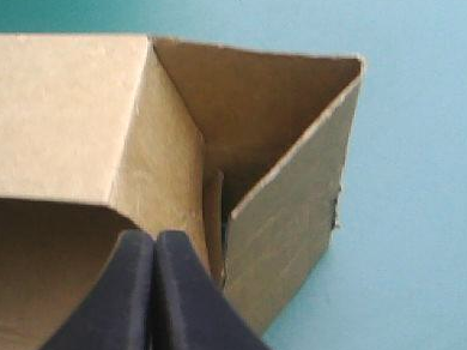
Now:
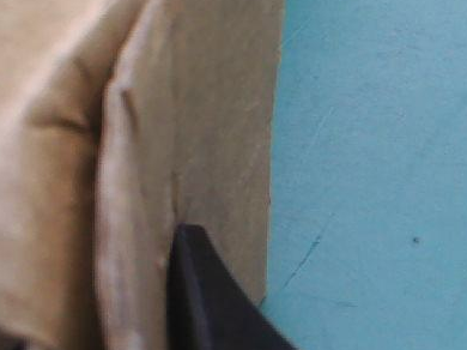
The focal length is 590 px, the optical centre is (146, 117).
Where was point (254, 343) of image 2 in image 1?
on the gripper
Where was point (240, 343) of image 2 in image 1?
on the gripper
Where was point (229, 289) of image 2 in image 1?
on the gripper
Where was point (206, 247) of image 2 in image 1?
on the gripper
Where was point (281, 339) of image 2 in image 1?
on the gripper
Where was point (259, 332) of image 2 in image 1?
on the gripper
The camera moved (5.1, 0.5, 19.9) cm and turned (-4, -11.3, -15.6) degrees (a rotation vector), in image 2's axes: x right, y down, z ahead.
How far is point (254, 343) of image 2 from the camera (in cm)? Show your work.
In image 1: it moves with the camera, so can't triangulate
Depth by eye: about 7.9 cm
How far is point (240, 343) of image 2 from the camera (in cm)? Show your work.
In image 1: it moves with the camera, so can't triangulate
Depth by eye: about 7.9 cm
